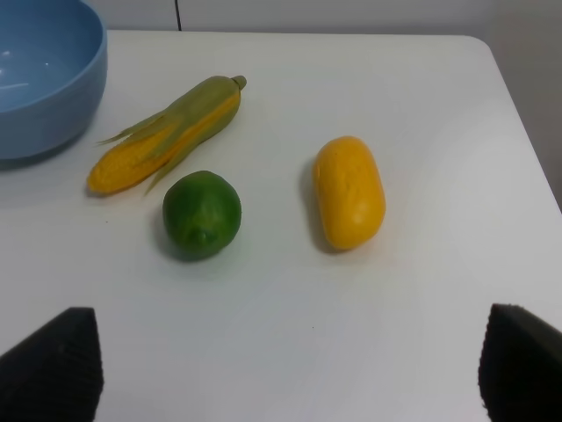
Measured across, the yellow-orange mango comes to 6 cm.
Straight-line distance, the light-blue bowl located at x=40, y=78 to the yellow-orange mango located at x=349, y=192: 36 cm.
